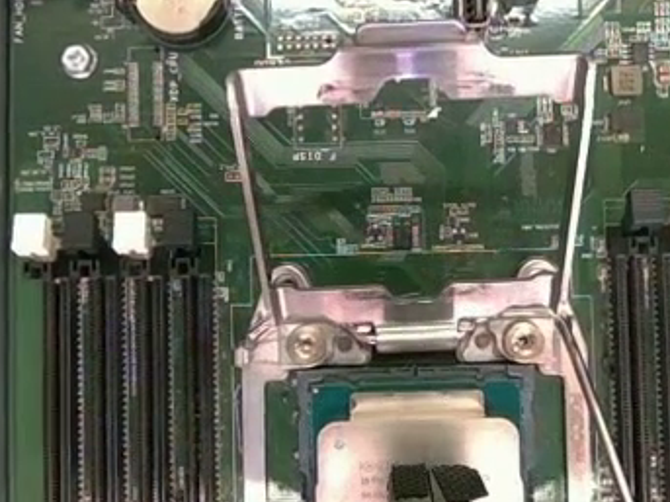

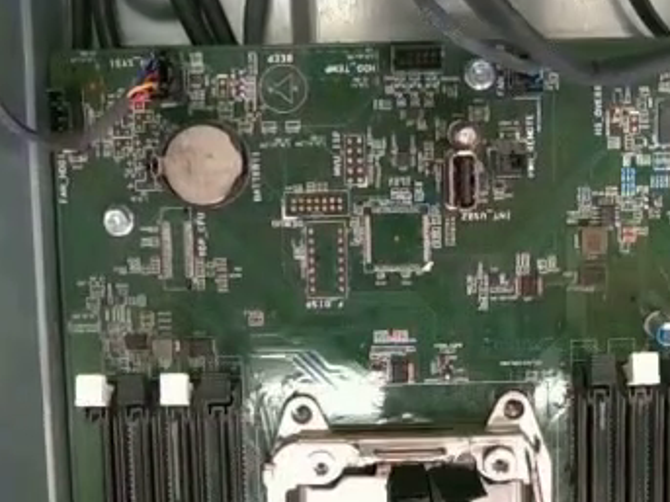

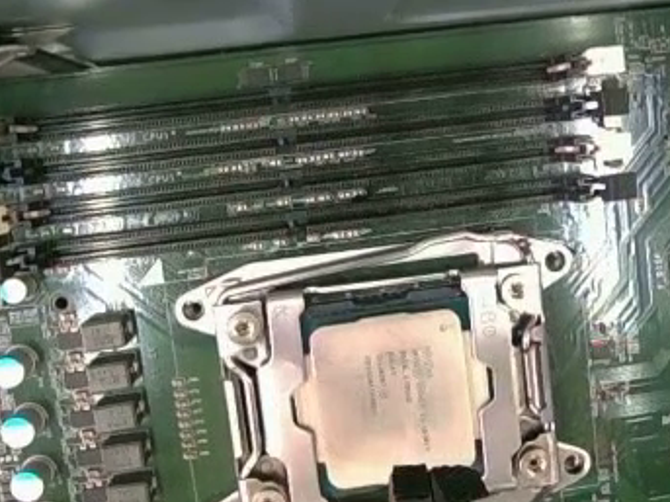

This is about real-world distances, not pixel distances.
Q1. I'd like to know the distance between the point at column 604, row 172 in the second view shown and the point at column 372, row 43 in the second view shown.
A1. 6.9 cm

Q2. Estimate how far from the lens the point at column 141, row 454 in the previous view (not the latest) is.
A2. 21.3 cm

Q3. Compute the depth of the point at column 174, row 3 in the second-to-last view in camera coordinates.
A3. 20.6 cm

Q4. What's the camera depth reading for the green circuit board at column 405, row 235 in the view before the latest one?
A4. 20.2 cm

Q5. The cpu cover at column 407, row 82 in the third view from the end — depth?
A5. 17.2 cm

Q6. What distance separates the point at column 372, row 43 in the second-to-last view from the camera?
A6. 19.7 cm

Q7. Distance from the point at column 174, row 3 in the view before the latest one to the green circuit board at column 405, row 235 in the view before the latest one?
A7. 8.7 cm

